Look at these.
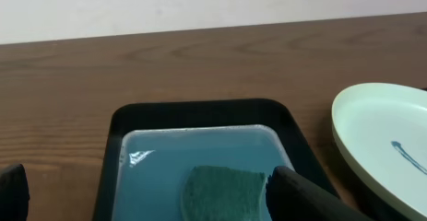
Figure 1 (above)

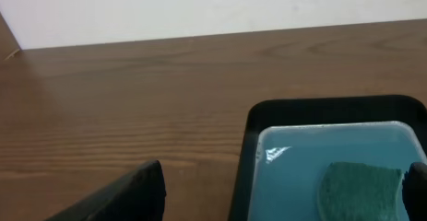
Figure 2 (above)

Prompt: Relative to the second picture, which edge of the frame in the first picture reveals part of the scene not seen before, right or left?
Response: right

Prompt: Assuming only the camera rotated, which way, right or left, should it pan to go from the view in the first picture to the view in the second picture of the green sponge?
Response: left

